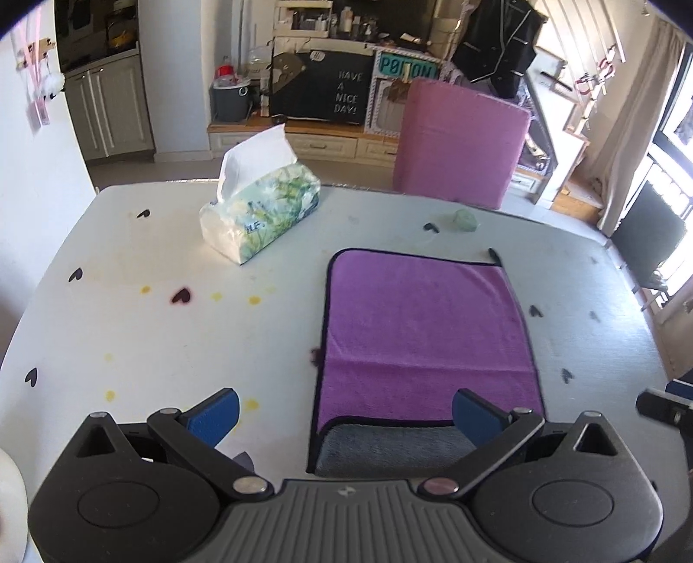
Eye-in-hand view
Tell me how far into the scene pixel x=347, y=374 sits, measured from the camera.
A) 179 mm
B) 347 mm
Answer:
B) 347 mm
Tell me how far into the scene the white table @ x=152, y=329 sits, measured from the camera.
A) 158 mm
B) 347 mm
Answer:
B) 347 mm
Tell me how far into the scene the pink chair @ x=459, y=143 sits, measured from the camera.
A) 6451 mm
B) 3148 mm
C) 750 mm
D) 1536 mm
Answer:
D) 1536 mm
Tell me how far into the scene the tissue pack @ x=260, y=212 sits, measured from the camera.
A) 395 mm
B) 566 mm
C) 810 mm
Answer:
A) 395 mm
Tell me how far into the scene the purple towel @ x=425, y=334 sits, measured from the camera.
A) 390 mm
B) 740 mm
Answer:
A) 390 mm
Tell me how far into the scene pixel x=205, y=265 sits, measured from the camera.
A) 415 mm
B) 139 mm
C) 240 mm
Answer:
A) 415 mm
